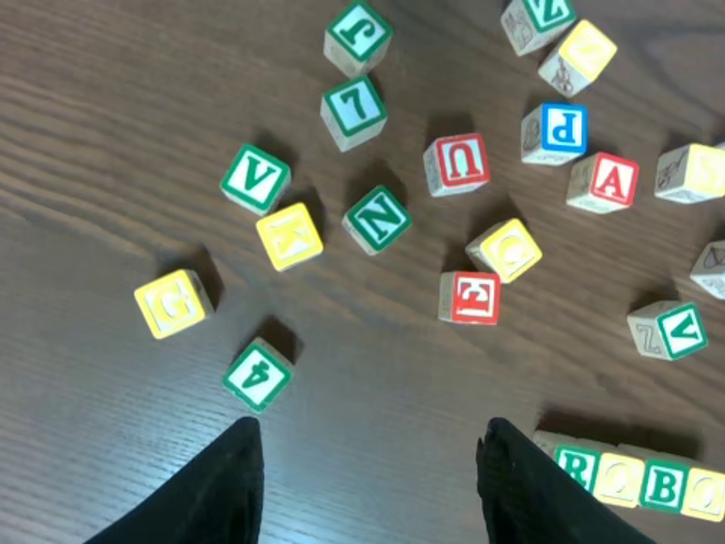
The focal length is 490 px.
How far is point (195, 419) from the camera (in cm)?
29.8
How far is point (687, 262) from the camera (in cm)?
34.4
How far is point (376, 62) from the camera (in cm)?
31.5
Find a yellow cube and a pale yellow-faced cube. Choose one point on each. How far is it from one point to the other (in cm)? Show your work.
Yellow cube: pixel (289, 231), depth ~ 27.9 cm
Pale yellow-faced cube: pixel (503, 250), depth ~ 29.5 cm
Difference across the image ~ 12.6 cm
Depth difference = 29.5 - 27.9 = 1.6 cm
Distance = sqrt(difference across the image**2 + depth difference**2) = sqrt(12.6**2 + 1.6**2) = 12.7 cm
